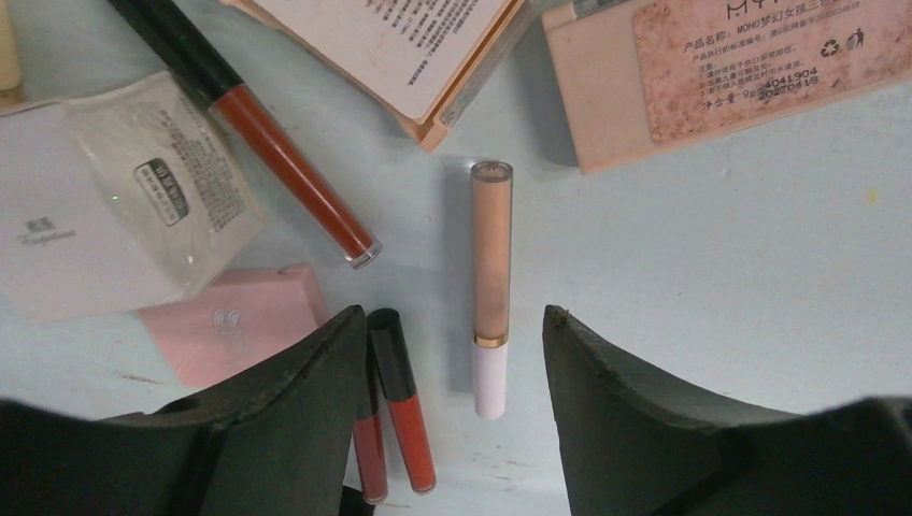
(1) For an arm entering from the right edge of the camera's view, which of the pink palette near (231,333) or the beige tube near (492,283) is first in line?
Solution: the beige tube
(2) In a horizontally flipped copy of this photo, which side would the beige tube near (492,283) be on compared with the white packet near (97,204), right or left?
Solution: left
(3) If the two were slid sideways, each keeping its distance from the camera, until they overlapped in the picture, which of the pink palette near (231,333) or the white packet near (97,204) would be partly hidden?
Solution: the pink palette
